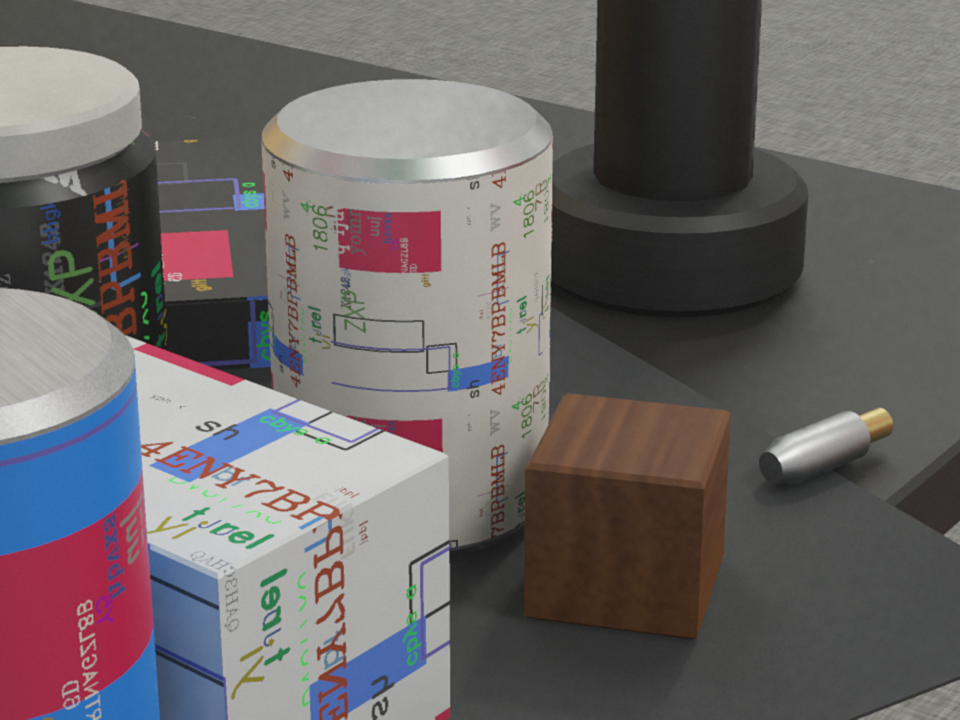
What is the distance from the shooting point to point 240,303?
68.0 cm

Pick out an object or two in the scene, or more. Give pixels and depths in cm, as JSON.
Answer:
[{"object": "can", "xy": [418, 276], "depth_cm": 54.1}]

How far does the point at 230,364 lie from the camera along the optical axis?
688 mm

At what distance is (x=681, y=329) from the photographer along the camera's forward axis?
2.363ft

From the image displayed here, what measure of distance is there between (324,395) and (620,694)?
0.109 metres

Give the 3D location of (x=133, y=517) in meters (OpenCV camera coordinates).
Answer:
(-0.063, 0.029, 0.406)

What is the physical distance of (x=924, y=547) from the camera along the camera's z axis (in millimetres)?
584

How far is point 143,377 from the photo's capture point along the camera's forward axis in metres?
0.518

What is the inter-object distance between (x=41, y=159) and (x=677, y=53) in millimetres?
233

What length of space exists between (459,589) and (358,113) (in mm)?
124

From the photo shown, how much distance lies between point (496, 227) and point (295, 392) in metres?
0.070

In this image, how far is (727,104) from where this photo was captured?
0.720m

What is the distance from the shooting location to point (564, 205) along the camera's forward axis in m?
0.733

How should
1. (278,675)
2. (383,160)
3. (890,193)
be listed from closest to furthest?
(278,675) < (383,160) < (890,193)

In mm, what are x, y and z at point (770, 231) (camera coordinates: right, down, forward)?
(95, -42, 724)

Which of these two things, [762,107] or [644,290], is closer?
[644,290]

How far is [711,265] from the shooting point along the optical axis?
719 mm
